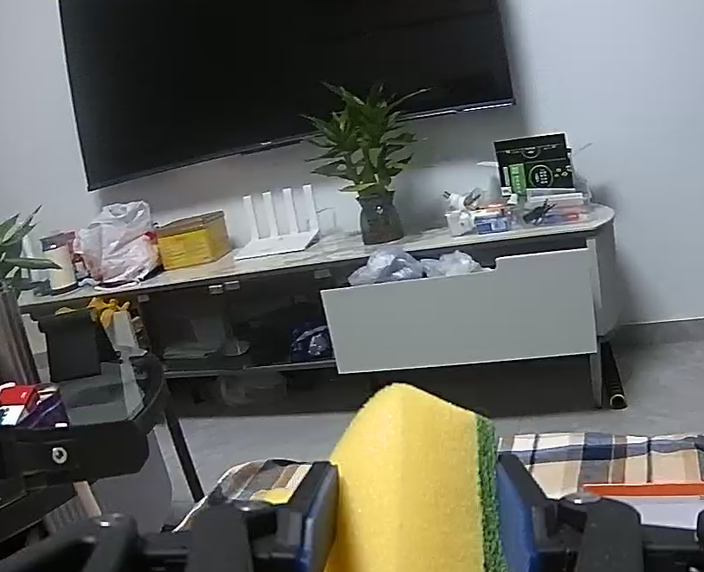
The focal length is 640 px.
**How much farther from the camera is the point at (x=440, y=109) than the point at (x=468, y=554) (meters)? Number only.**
1.54

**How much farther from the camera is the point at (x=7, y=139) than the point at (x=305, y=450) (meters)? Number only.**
0.64

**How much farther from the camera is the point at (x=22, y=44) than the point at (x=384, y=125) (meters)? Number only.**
0.53

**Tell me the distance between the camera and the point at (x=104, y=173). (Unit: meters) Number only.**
2.01

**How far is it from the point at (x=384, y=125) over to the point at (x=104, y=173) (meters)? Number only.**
1.01

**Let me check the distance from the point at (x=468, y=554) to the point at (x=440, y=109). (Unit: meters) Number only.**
1.64

